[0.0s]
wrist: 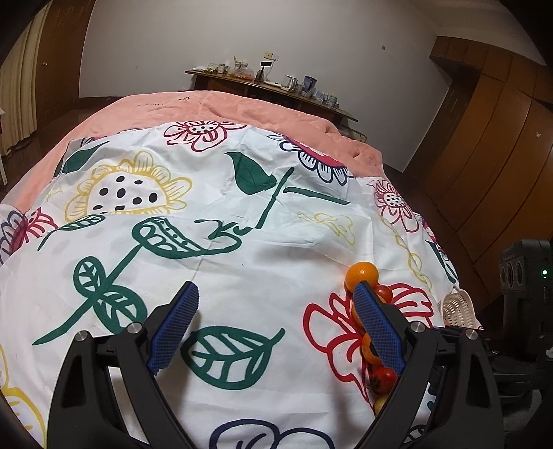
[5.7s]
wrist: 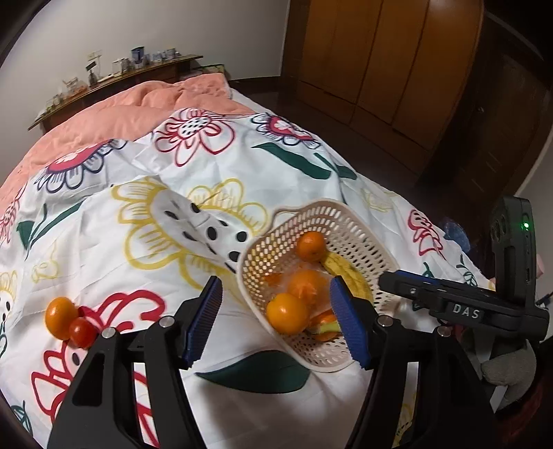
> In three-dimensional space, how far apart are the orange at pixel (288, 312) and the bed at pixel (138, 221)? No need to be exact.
174 millimeters
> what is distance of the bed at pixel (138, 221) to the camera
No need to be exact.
187 millimeters
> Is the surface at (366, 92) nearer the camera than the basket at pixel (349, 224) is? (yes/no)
no
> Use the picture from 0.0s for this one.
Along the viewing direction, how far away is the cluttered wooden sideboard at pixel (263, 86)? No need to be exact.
1868 millimeters
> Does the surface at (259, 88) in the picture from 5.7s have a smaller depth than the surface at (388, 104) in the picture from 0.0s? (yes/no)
no
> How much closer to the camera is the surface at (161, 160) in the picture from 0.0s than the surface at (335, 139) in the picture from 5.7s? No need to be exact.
1456 millimeters
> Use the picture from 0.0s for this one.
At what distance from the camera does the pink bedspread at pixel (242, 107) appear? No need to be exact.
871 millimeters
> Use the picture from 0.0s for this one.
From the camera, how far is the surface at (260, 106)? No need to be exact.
870 millimeters
